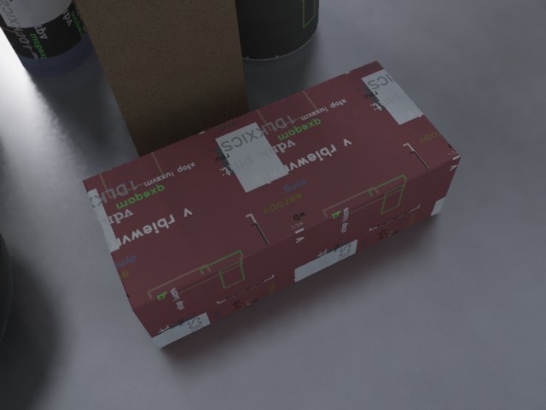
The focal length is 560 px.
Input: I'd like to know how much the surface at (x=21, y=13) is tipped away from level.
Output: 90°
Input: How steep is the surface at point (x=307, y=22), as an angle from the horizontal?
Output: 90°
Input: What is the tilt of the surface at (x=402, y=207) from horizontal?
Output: 90°
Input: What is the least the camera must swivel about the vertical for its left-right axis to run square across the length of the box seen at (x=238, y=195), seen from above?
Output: 68°
